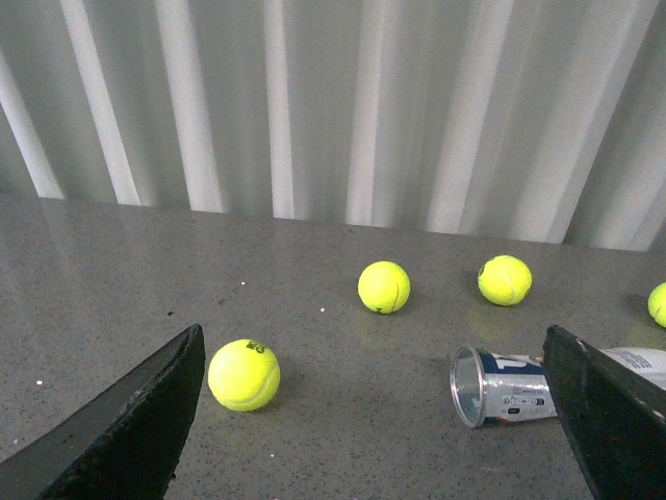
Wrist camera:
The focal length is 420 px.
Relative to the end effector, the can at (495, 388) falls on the right.
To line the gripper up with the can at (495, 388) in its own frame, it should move 13.6 centimeters right and 21.4 centimeters down.
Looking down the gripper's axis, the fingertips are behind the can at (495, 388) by 18.0 centimeters.
